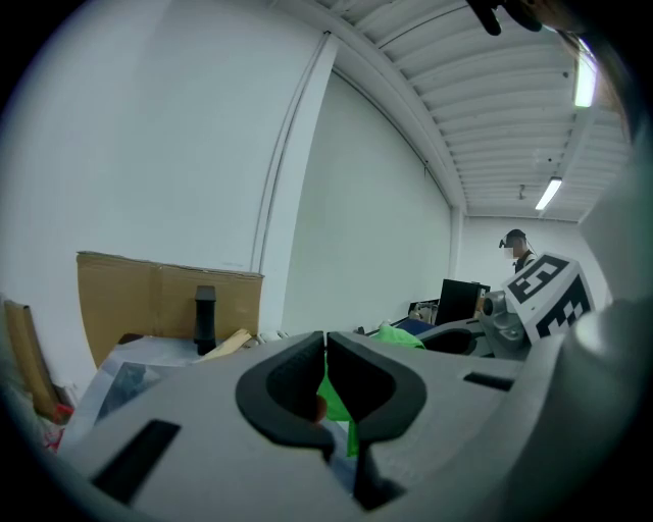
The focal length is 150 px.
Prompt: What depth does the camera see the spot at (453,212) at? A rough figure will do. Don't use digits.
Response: Ten feet.

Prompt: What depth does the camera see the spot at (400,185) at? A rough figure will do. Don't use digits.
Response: Four feet.

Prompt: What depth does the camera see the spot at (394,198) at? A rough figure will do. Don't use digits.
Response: Four feet.

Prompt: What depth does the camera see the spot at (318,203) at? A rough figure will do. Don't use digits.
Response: Three feet.

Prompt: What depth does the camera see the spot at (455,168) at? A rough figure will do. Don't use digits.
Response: Seven feet.

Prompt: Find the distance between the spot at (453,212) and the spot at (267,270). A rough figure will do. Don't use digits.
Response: Fourteen feet.

